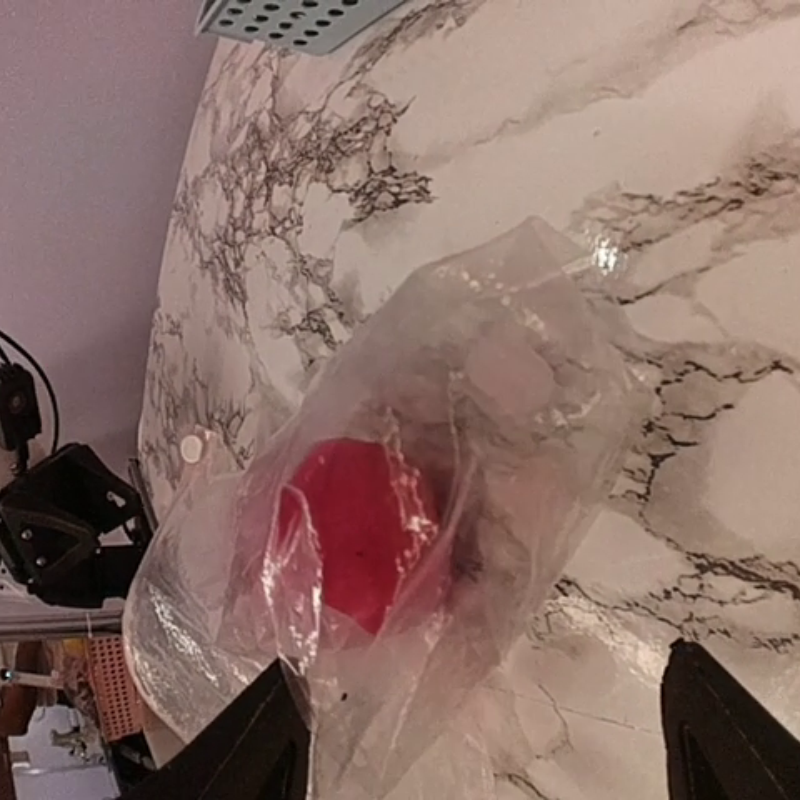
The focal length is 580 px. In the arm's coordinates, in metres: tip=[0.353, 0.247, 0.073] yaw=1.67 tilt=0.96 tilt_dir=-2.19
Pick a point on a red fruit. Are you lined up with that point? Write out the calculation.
Red fruit: pixel (355, 525)
Where the gripper would land if lowered straight down: (663, 611)
Offset right in the image ~ -0.080 m
Offset up in the image ~ 0.021 m
Image right, in the arm's axes = (cos(yaw), sin(yaw)) = (cos(1.67), sin(1.67)) = (-0.099, 0.995)
Image up, in the arm's axes = (-sin(yaw), cos(yaw)) = (-0.995, -0.099)
Move = offset right * image right + offset up * image up = -0.080 * (-0.099, 0.995) + 0.021 * (-0.995, -0.099) = (-0.013, -0.082) m
Target = tip + move = (0.353, 0.247) + (-0.013, -0.082) = (0.340, 0.165) m
Length of the move = sqrt((-0.013)**2 + (-0.082)**2) = 0.083 m
Lined up (within 0.02 m)? 0.083 >= 0.02, so no
